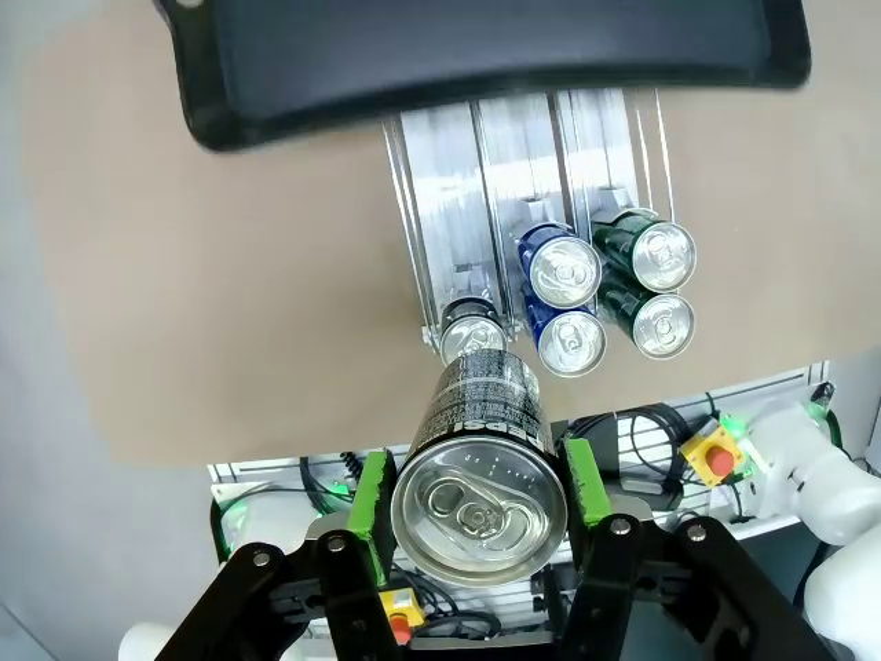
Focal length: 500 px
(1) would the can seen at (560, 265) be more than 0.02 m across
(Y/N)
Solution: Y
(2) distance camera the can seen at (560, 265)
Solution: 34.1 cm
